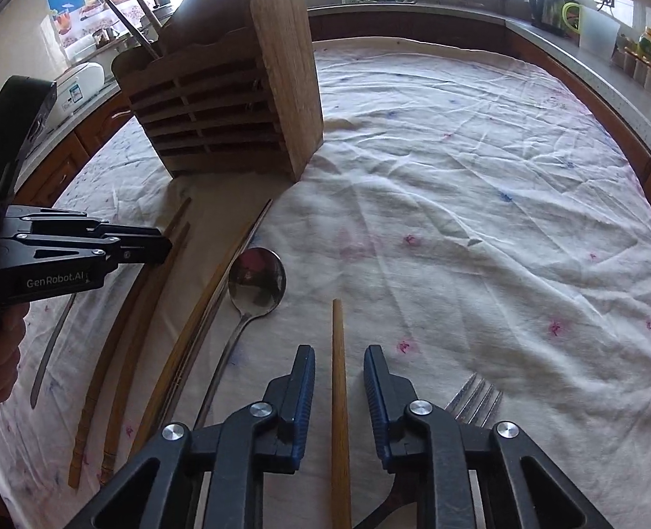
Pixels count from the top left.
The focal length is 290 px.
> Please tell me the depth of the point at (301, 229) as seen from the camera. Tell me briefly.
0.176 m, roughly.
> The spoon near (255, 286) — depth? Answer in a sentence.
The camera is 0.142 m from the spoon near (255, 286).
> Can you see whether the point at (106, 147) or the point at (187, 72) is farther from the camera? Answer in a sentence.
I'd go with the point at (106, 147).
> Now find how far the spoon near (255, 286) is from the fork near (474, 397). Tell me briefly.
0.116 m or so.
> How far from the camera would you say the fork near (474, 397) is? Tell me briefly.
0.105 m, roughly.
